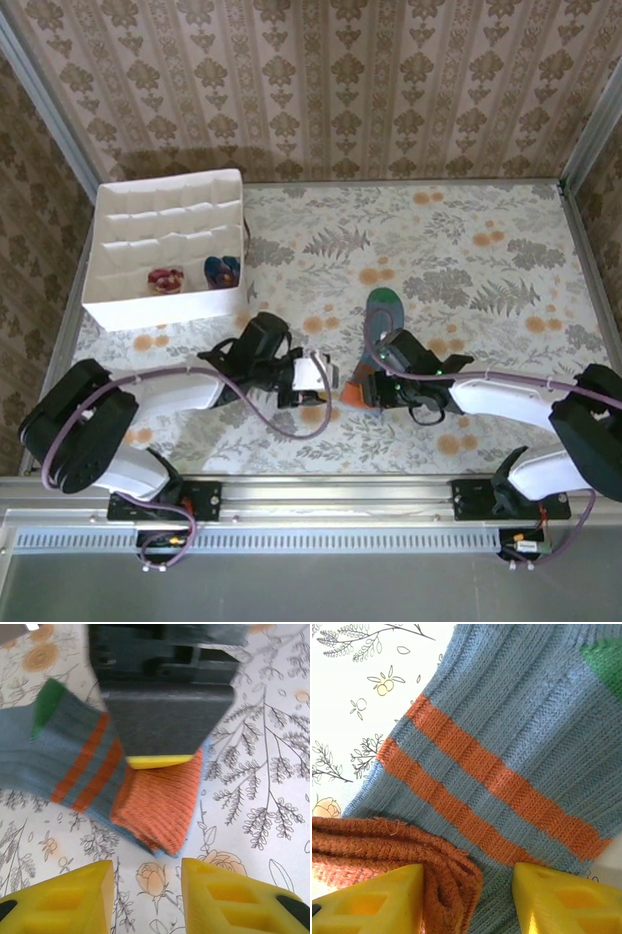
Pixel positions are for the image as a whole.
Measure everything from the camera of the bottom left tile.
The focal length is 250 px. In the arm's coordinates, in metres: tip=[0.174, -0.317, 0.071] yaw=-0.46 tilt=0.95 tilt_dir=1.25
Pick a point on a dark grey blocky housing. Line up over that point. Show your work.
Dark grey blocky housing: pixel (167, 709)
Going straight down, the gripper lands at: (164, 884)
Offset right in the image: about 0.014 m
Offset up in the image: about 0.060 m
Image right, in the arm's axes = (cos(yaw), sin(yaw)) = (cos(-0.46), sin(-0.46)) = (0.896, -0.444)
Image up, in the arm's axes = (-sin(yaw), cos(yaw)) = (0.444, 0.896)
Move = offset right * image right + offset up * image up = 0.014 * (0.896, -0.444) + 0.060 * (0.444, 0.896) = (0.039, 0.048) m
Target = tip + move = (0.174, -0.317) + (0.039, 0.048) = (0.213, -0.269) m
Length of the move = sqrt(0.039^2 + 0.048^2) = 0.062 m
Lined up already (within 0.02 m)? 0.062 >= 0.02, so no
